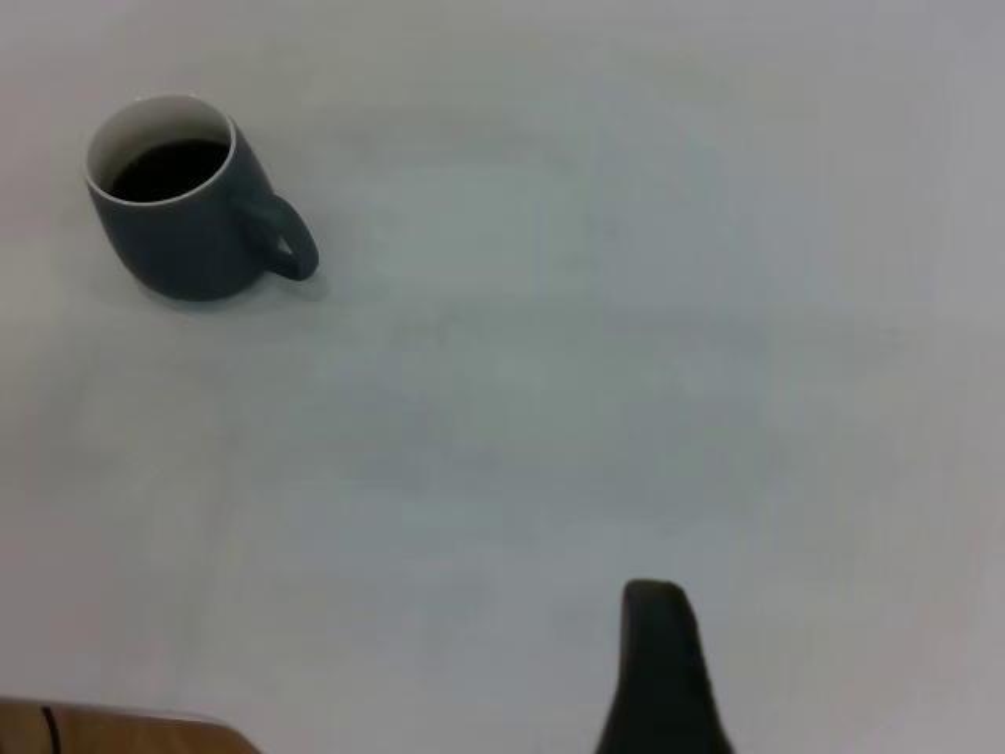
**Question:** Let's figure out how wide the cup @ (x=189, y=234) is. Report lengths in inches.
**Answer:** ~4 inches

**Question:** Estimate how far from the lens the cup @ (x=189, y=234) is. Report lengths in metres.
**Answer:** ~0.51 metres

